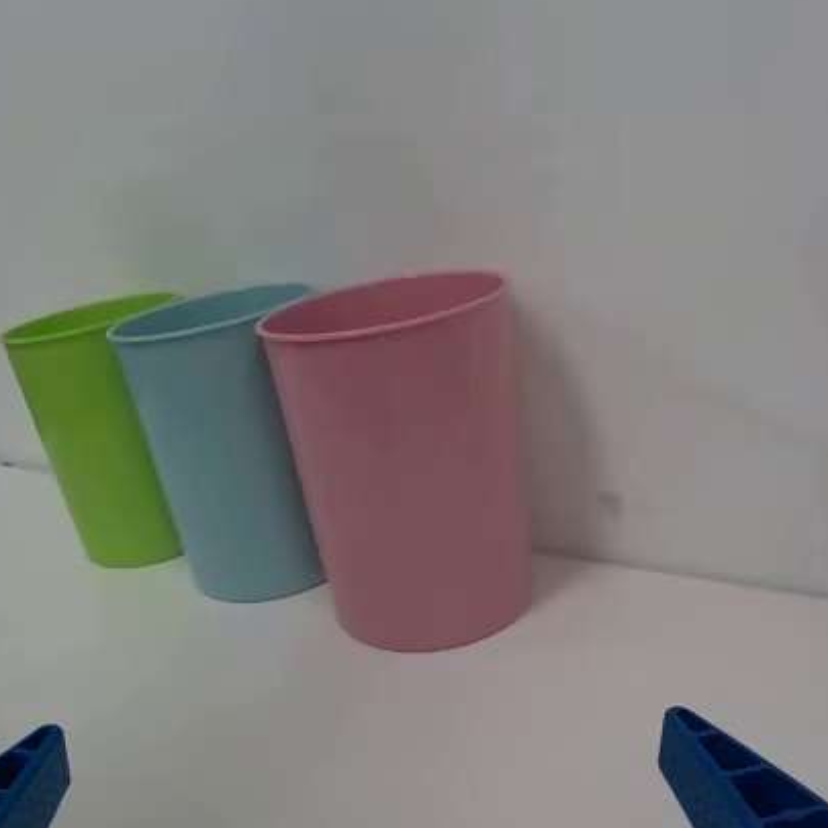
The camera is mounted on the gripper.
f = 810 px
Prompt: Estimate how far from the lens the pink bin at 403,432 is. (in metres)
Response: 0.477 metres

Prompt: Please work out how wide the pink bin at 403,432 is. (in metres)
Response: 0.144 metres

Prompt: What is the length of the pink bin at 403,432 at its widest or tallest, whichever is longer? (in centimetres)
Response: 26.2 centimetres

